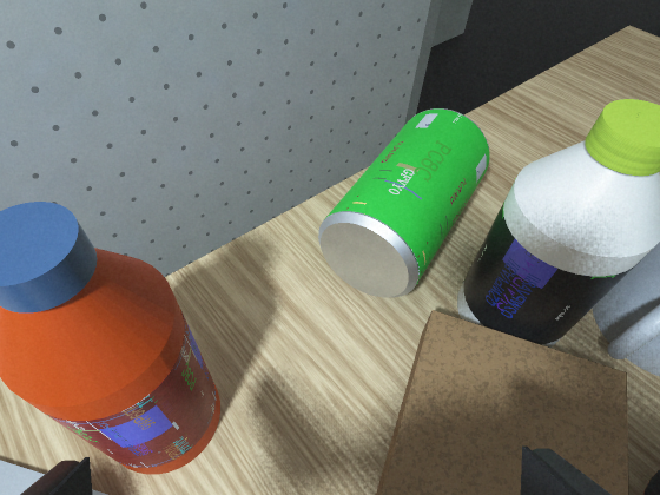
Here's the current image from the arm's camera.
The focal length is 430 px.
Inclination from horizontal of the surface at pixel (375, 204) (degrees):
7
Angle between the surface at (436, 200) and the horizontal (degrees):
41
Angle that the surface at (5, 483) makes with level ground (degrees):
0
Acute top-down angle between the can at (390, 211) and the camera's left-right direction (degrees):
59
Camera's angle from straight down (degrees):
40
